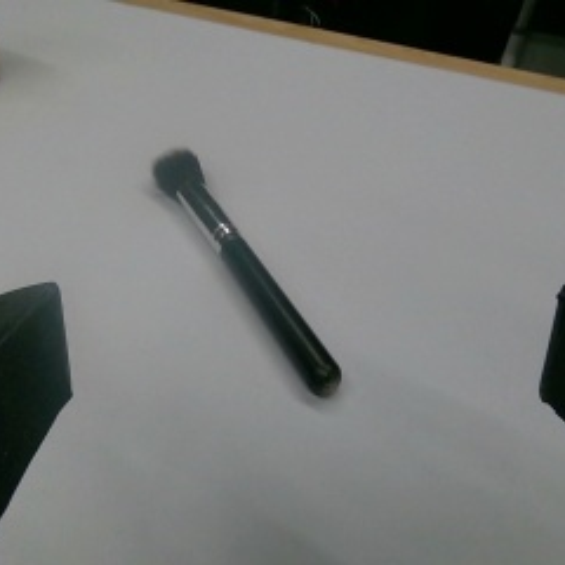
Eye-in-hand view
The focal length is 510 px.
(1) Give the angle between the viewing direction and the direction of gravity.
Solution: Around 47°
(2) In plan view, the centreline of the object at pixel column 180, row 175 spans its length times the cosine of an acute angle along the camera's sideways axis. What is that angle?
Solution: Around 59°
